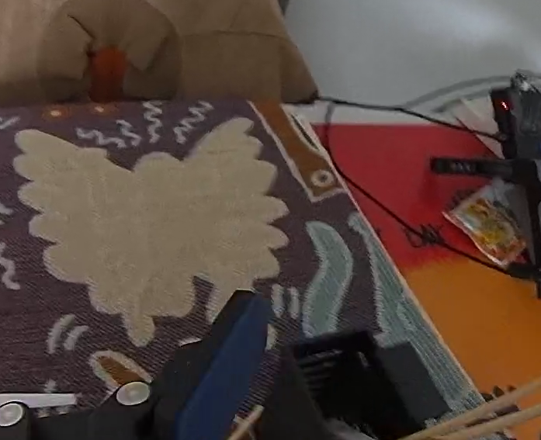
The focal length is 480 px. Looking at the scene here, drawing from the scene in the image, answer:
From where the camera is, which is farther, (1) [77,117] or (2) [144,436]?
(1) [77,117]

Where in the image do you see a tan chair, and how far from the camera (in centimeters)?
(124, 18), 59.8 centimeters

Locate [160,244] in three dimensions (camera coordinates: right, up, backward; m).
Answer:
(-0.093, -0.022, -0.394)

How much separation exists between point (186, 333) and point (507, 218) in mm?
375

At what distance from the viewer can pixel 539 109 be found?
0.448 m

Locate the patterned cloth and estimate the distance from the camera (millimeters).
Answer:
(140, 188), 430 millimeters

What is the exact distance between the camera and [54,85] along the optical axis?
60.9 centimetres

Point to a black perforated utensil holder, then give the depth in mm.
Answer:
(357, 406), 242 mm

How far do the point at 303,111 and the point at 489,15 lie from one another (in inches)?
21.59

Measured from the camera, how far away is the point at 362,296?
15.50 inches

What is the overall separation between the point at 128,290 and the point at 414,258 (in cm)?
26.5

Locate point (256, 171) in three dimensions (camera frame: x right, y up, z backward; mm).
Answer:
(-14, 48, -478)

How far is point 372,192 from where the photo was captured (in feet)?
1.644

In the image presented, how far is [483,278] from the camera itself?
17.36 inches

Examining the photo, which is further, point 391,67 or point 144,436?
point 391,67

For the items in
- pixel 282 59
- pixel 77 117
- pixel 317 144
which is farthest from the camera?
pixel 282 59

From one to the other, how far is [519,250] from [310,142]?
261 millimetres

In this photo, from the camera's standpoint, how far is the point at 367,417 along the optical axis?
0.234m

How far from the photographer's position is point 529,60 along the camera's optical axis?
29.99 inches

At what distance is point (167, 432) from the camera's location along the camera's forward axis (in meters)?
0.078
